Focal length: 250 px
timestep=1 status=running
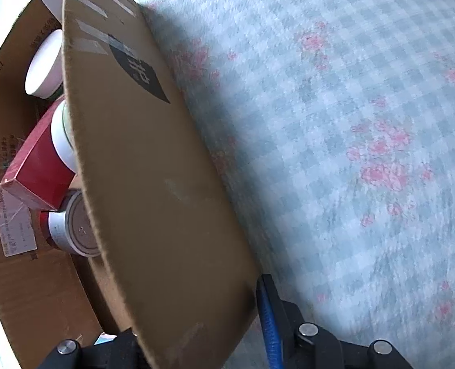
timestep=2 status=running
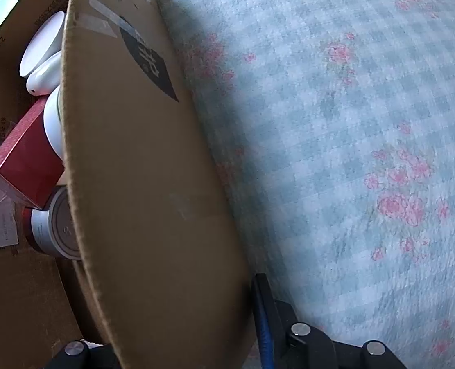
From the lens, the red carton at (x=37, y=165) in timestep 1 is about 8.6 inches away.
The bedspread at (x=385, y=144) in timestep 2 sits 7.5 inches from the camera.
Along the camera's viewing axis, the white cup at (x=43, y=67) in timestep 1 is 10.7 inches out.
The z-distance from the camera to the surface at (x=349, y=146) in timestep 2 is 7.9 inches.
